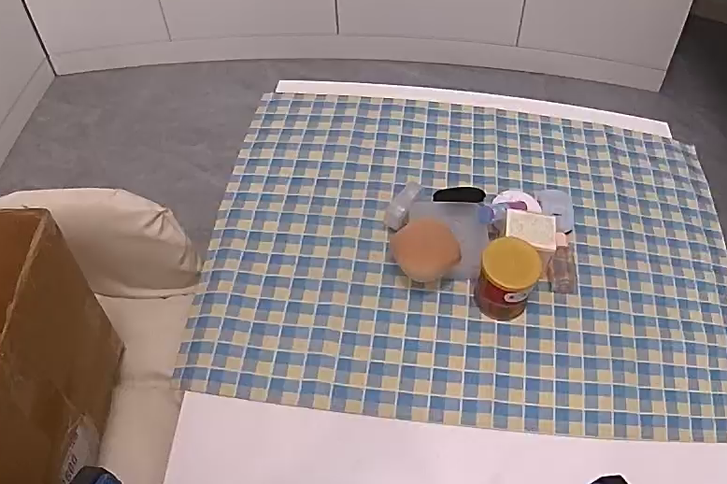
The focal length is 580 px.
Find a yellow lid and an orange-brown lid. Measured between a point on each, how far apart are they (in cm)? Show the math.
Yellow lid: at (506, 277), depth: about 49.7 cm
Orange-brown lid: at (425, 249), depth: about 53.5 cm
Offset across the image: about 7.4 cm
Depth offset = 53.5 - 49.7 = 3.8 cm
Total distance = sqrt(offset across the image^2 + depth offset^2) = sqrt(7.4^2 + 3.8^2) = 8.3 cm
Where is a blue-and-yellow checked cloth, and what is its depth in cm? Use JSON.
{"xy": [467, 324], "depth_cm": 54.5}
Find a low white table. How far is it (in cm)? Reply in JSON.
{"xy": [439, 483], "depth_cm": 47.4}
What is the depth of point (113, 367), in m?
0.565
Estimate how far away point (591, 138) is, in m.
0.663
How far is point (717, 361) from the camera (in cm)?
51.1
